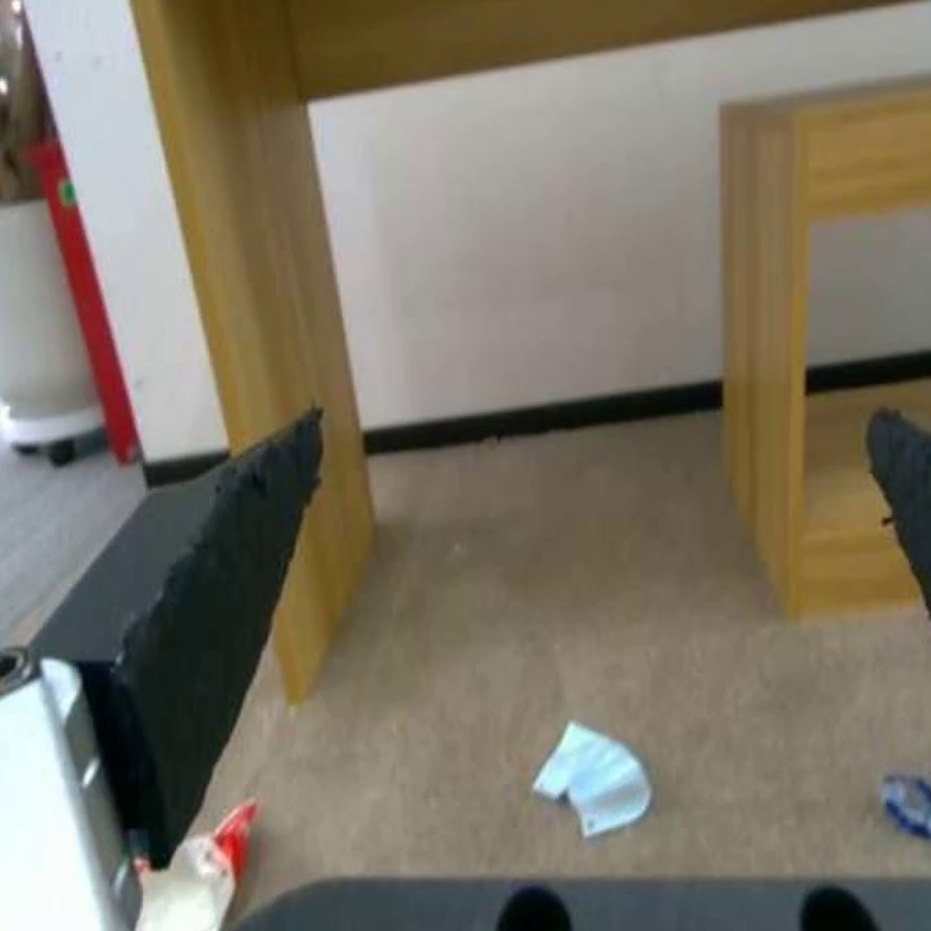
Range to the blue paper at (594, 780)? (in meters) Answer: 0.686 m
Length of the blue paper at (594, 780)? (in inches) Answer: 4.4 in
